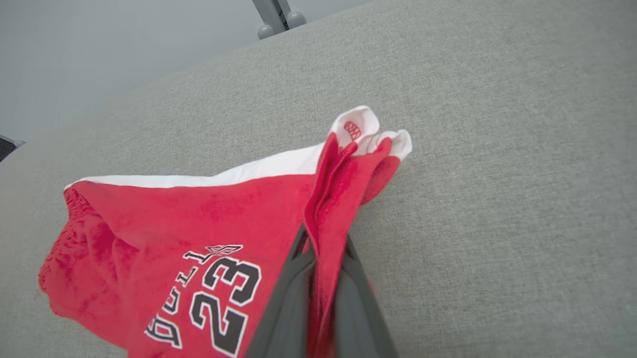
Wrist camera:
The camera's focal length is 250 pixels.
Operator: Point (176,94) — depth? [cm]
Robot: The depth is 27.4 centimetres.
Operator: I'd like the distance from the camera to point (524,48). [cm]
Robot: 18.2 centimetres.
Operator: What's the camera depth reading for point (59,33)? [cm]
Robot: Approximately 42.4 centimetres.
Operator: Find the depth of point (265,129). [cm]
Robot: Depth: 21.4 centimetres.
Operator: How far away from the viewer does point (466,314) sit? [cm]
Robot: Roughly 12.8 centimetres.
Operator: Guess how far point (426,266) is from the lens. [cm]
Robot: Somewhere near 14.2 centimetres.
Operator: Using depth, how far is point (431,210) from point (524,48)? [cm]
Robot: About 15.3 centimetres, straight-line.
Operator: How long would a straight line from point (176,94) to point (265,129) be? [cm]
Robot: approx 13.9 centimetres
